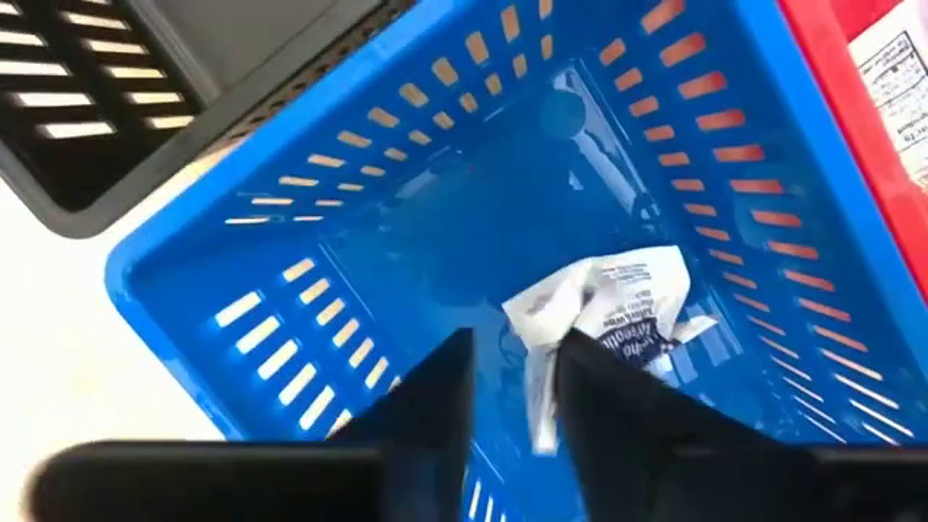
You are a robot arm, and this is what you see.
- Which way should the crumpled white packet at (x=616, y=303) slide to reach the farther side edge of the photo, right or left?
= left
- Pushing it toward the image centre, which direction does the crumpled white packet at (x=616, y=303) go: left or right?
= left
